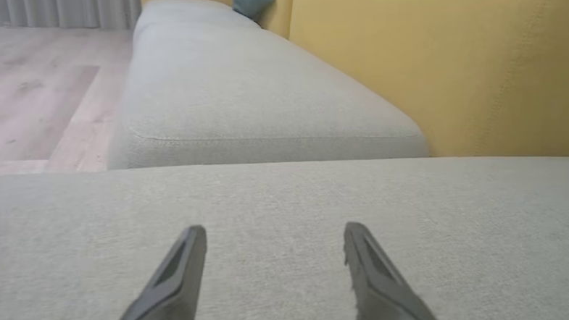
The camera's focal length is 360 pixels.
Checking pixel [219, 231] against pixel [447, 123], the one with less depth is pixel [219, 231].
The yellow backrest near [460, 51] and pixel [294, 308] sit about 63.2 cm from each other.
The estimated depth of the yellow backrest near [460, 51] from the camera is 67.4 cm.
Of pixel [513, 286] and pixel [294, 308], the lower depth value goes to pixel [294, 308].
